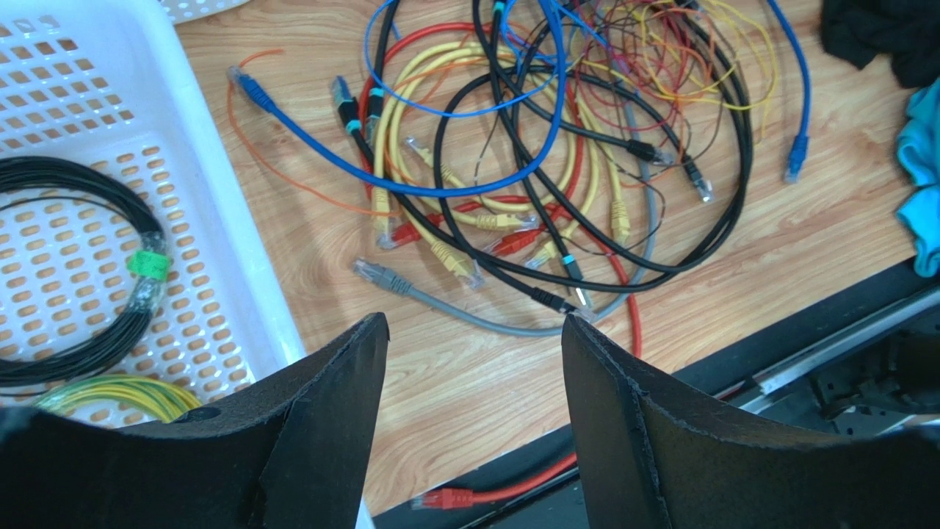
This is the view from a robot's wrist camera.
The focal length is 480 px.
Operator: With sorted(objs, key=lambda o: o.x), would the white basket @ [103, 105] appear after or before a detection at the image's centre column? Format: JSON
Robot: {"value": "before"}
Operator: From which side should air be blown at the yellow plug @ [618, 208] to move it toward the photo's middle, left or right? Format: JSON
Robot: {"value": "right"}
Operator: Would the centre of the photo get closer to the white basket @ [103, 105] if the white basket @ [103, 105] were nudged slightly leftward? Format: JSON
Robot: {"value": "no"}
